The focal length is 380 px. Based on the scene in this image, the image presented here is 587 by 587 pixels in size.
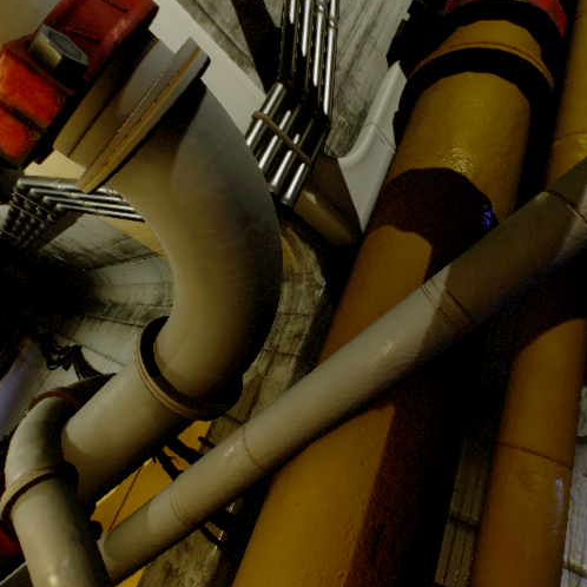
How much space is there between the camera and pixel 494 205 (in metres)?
1.85

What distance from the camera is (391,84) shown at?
2652 millimetres

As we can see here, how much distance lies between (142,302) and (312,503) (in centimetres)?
421

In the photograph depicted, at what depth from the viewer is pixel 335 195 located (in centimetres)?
229

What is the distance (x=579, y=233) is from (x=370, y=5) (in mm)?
2494

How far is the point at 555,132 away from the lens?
1842 millimetres

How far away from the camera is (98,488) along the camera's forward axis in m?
2.31

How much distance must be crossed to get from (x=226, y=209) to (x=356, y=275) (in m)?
0.82

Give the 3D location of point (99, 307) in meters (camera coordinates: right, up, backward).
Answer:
(-3.32, -0.21, -6.68)

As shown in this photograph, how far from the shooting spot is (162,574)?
7.32 feet

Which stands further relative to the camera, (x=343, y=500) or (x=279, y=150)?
(x=279, y=150)

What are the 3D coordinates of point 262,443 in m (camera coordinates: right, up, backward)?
(-0.13, -0.62, -1.60)

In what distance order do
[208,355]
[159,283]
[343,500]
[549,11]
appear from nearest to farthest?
[343,500] → [208,355] → [549,11] → [159,283]

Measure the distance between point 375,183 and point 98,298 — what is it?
6106 millimetres

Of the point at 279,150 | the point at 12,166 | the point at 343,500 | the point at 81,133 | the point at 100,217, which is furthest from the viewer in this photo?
the point at 100,217

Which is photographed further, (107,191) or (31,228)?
(31,228)

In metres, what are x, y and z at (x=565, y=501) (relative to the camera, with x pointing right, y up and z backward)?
(0.89, -0.68, -1.23)

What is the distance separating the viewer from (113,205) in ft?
9.68

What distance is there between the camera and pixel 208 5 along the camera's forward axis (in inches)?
73.5

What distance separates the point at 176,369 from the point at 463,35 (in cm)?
266

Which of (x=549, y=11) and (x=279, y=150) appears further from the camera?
(x=549, y=11)

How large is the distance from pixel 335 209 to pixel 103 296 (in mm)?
5776

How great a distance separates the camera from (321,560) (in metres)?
1.36
